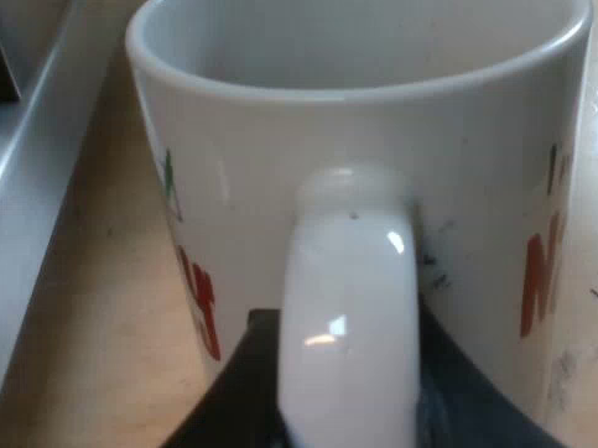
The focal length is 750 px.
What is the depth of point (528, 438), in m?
0.071
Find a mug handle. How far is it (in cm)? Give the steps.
Pixel: (347, 370)
Edge pixels: (281, 319), (417, 319)
Size in the image = 417 − 281 = 136 px
Actual size ≈ 1.6 cm
Distance from the camera = focal length × actual size / size in the image = 750 × 1.6 / 136 = 8.8 cm
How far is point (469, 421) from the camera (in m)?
0.075
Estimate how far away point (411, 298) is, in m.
0.094
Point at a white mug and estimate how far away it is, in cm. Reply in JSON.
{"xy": [362, 107], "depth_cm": 11.0}
